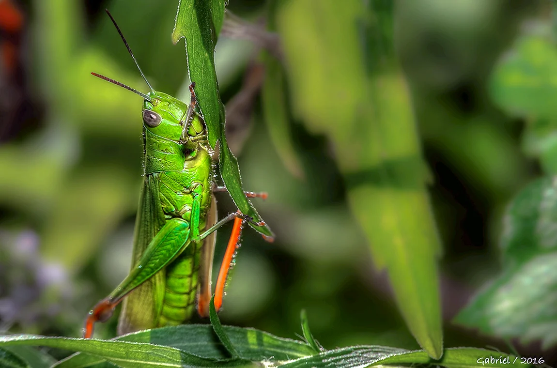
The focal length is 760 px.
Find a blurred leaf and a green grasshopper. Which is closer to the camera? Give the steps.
Blurred leaf: pixel (279, 115), depth ≈ 14.1 cm
Green grasshopper: pixel (173, 222), depth ≈ 11.9 cm
Compare the depths: 11.9 < 14.1
Closer to the camera: green grasshopper
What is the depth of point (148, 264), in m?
0.12
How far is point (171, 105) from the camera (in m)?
0.12
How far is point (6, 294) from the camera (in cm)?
14.1
